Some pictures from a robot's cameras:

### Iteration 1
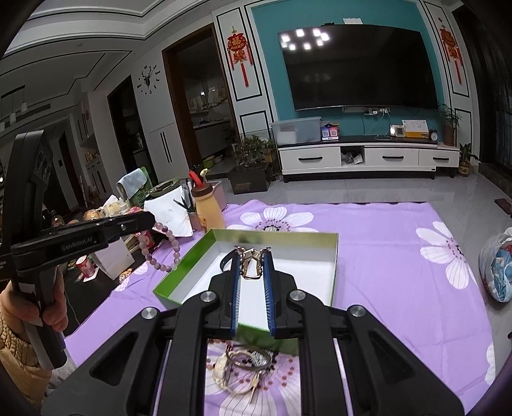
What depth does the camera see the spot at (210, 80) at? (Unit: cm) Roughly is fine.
350 centimeters.
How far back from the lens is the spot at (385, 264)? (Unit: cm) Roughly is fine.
31 centimeters.
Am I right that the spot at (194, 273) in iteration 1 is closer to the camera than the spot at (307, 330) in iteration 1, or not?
No.
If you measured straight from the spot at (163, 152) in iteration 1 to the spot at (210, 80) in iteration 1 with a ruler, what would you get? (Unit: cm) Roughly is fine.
207 centimeters.

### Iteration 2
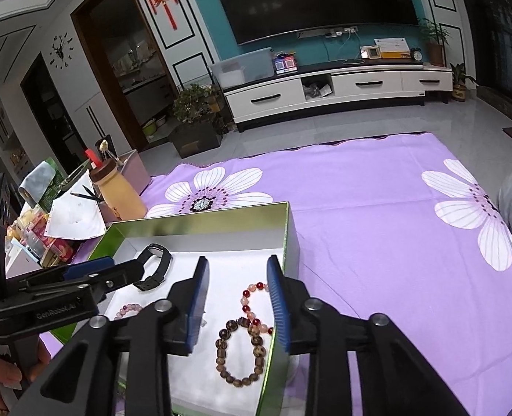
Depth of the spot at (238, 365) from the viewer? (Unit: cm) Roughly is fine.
18 centimeters.
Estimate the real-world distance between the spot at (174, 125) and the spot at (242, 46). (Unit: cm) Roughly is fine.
169 centimeters.
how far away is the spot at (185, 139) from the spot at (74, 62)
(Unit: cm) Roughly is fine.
191 centimeters.
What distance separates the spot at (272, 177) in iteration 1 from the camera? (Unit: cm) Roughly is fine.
208 centimeters.

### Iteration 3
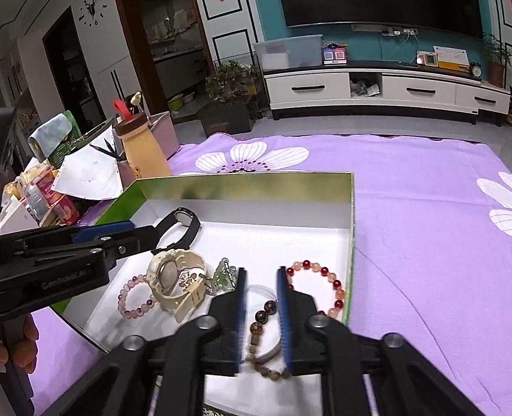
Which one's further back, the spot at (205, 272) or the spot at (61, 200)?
The spot at (61, 200).
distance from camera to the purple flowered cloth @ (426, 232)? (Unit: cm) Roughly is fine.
22 centimeters.
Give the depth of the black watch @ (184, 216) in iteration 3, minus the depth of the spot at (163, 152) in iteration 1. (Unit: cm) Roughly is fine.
-246 centimeters.
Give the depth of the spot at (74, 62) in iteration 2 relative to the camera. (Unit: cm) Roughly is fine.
156 centimeters.
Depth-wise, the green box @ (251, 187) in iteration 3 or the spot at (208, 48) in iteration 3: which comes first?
The green box @ (251, 187) in iteration 3.
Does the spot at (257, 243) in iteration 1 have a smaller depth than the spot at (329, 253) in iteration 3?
No.
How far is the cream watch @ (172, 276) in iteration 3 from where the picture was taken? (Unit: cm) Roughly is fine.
23 centimeters.
